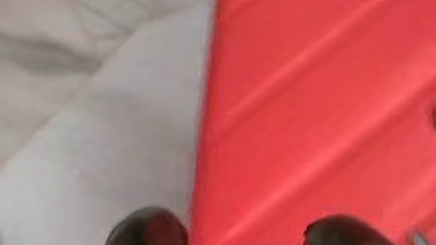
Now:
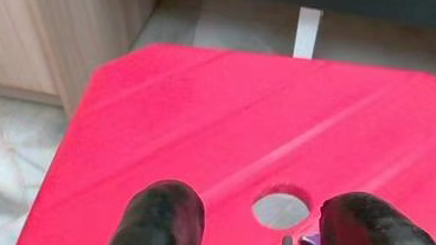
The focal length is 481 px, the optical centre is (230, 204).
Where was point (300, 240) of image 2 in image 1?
out of view
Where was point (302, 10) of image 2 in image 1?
out of view
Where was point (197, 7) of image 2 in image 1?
out of view
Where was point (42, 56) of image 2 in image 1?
out of view
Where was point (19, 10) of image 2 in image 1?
out of view
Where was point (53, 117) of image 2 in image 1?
out of view
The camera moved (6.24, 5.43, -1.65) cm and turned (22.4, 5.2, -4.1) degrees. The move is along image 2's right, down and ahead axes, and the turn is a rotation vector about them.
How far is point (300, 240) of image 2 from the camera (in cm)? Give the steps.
In image 1: out of view, so can't triangulate
Estimated depth: about 22.4 cm
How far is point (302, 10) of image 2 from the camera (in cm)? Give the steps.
In image 1: out of view, so can't triangulate
Estimated depth: about 83.3 cm
